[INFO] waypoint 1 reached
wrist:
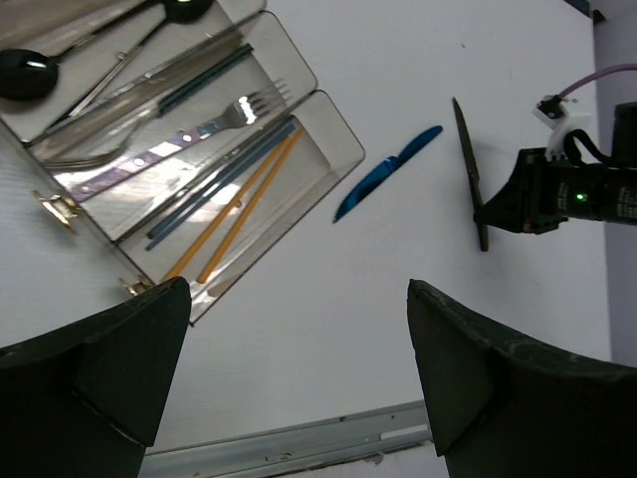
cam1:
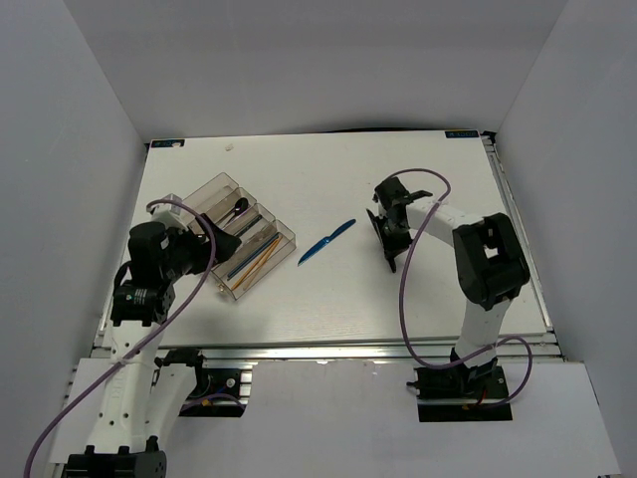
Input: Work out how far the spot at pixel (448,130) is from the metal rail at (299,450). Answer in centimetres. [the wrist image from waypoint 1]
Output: 43.3cm
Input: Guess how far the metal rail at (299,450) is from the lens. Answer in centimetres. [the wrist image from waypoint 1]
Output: 39.0cm
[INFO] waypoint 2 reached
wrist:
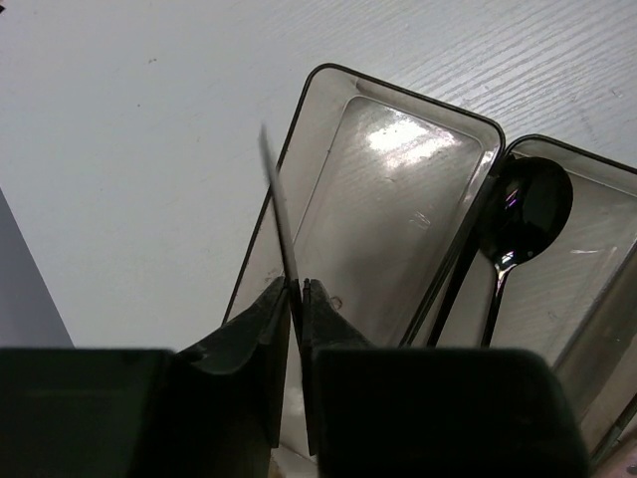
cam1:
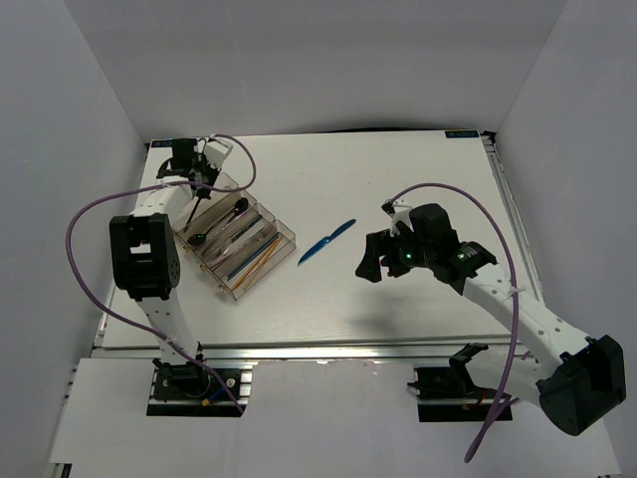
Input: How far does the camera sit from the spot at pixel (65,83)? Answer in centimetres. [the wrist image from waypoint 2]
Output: 26.3cm
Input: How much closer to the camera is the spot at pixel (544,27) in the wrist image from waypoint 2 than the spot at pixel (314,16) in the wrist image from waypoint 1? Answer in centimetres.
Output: 25.3cm
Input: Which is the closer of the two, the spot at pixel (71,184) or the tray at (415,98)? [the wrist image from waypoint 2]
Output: the tray at (415,98)
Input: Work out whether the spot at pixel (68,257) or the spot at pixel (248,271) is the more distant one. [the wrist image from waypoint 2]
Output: the spot at pixel (68,257)
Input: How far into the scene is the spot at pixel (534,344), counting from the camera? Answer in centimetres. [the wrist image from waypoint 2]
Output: 19.9cm
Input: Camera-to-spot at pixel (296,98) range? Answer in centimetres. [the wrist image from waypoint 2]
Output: 21.7cm
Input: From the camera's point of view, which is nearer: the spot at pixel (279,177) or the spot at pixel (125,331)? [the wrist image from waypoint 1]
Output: the spot at pixel (125,331)
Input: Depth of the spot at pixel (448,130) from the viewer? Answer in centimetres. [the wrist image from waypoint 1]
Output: 52.8cm
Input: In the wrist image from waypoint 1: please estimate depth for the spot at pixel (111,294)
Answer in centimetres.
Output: 31.4cm
